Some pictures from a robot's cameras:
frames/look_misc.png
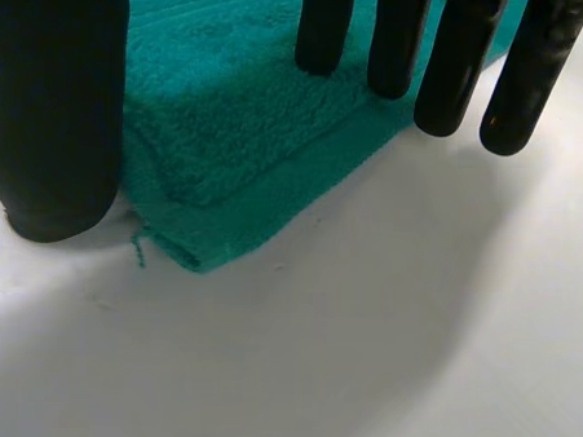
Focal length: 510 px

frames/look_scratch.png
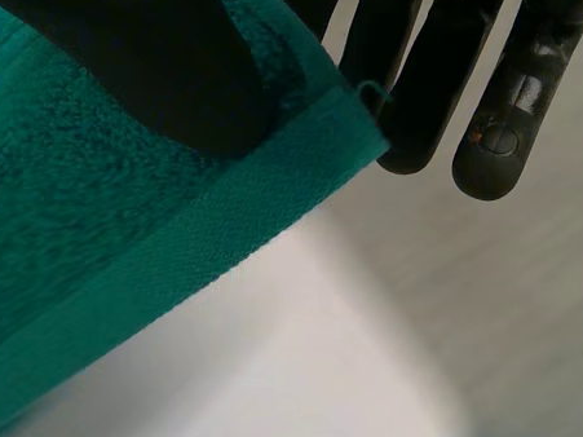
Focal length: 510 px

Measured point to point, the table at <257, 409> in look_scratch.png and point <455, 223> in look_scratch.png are 12.5 in apart.
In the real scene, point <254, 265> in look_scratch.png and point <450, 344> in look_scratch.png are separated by 11.8 in, point to point.
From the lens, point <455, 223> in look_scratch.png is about 22.9 in away.
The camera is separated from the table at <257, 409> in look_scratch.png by 15.4 in.
